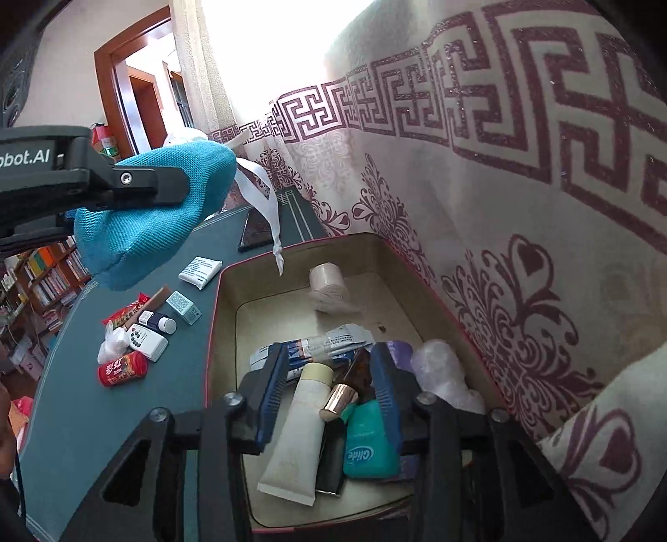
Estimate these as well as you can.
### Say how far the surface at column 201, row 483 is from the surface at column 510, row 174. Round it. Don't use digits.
Five inches

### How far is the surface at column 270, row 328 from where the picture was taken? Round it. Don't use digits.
Eleven inches

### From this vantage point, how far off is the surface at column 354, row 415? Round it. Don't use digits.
Six inches

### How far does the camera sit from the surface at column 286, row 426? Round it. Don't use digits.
Six inches

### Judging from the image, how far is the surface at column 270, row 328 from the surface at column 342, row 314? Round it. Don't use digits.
Three inches

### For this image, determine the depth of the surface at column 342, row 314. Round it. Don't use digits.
Ten inches

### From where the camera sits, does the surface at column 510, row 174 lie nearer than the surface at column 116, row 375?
Yep

